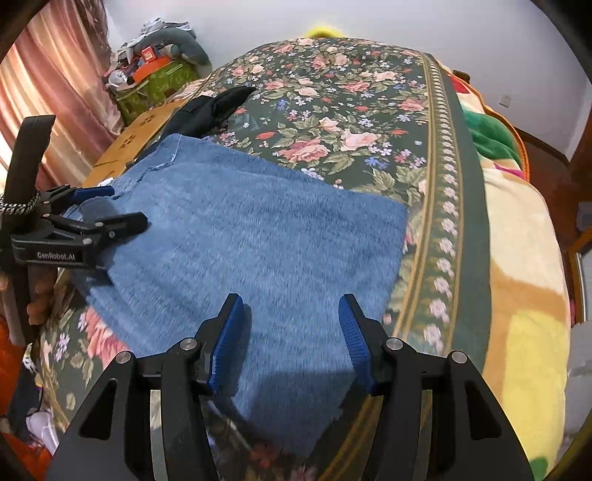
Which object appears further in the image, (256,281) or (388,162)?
(388,162)

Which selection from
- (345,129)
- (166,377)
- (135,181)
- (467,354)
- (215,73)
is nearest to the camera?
(166,377)

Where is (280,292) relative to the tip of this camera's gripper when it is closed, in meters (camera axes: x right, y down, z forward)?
(-0.008, -0.010, 0.001)

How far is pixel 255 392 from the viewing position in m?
0.10

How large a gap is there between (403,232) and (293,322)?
0.298 feet

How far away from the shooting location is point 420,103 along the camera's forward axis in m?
0.28

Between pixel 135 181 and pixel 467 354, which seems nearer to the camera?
pixel 467 354

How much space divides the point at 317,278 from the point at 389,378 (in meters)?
0.08

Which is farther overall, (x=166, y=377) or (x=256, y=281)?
(x=256, y=281)

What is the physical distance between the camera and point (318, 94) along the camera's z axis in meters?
0.35

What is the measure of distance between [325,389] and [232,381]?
4.7 cm

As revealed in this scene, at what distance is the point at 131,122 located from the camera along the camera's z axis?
133.2cm

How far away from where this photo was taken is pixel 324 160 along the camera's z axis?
0.26 metres

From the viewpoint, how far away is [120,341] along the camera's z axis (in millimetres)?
103

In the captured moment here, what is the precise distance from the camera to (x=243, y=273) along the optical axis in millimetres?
138

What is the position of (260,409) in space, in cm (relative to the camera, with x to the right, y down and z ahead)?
(-1.5, 8.1, 9.1)

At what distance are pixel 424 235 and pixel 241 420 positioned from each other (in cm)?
17.3

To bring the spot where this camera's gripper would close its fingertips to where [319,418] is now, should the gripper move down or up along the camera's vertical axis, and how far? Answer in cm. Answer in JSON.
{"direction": "down", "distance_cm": 5.0}

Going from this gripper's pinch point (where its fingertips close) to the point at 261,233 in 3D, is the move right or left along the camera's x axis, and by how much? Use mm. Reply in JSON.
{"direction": "left", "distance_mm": 22}

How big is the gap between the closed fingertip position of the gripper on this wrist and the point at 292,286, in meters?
0.01

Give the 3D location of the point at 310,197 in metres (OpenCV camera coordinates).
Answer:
(0.014, -0.035, 0.164)

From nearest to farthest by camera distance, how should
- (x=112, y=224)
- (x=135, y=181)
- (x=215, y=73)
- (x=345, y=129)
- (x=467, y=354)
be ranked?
(x=467, y=354) → (x=112, y=224) → (x=135, y=181) → (x=345, y=129) → (x=215, y=73)

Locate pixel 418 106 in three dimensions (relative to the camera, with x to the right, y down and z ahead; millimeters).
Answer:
(210, -232, 283)

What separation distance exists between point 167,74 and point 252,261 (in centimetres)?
172.2

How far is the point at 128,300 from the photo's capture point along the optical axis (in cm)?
12.0

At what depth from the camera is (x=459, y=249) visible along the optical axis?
5.36 inches

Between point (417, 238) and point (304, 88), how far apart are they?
36.8 cm
